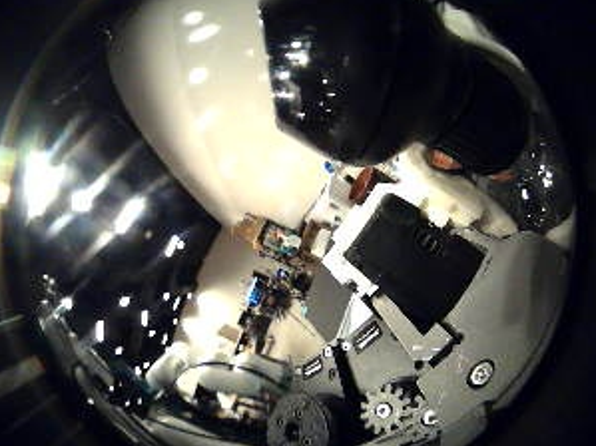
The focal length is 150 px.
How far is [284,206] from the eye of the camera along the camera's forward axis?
193.7 centimetres

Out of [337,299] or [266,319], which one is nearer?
[337,299]

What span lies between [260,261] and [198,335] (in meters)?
3.84

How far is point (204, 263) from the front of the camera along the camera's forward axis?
537.4 cm

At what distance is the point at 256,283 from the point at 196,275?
2.67m

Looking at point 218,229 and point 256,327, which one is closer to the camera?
point 256,327

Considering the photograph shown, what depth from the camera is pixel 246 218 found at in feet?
9.53

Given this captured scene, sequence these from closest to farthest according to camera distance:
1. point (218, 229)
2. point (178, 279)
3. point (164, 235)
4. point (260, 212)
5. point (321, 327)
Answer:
1. point (321, 327)
2. point (260, 212)
3. point (164, 235)
4. point (178, 279)
5. point (218, 229)

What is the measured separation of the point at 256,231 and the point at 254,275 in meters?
3.19

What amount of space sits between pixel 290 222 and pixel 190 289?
5.33m

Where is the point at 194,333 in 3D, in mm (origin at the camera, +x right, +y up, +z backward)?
(-3886, -4129, -4041)

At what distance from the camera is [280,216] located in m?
2.26

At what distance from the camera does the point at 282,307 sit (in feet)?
13.23

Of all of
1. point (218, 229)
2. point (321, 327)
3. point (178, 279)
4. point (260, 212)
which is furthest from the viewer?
point (218, 229)

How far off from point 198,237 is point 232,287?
2.23 m

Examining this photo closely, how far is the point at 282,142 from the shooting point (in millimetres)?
1054

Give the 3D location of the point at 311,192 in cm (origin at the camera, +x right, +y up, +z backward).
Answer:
(13.7, 30.4, -145.8)

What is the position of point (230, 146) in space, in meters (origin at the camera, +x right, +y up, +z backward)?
(-0.665, 0.753, -1.301)

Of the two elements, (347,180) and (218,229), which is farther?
(218,229)

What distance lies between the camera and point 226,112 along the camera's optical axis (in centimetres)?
94.4

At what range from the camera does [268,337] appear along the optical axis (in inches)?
145.80

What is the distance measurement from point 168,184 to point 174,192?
321 millimetres

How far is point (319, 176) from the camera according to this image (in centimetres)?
121.7
